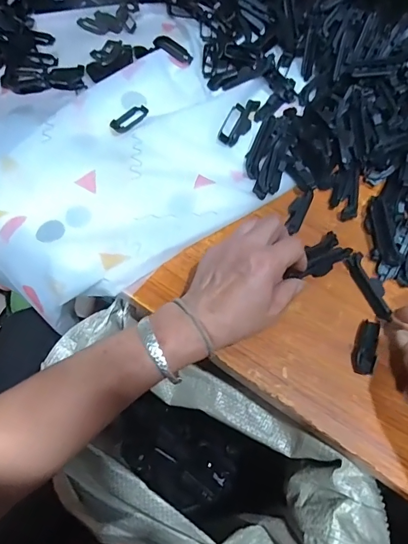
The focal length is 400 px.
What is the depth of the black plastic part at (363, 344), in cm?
38.4
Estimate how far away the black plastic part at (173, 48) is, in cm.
54.6
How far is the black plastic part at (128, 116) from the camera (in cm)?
49.7
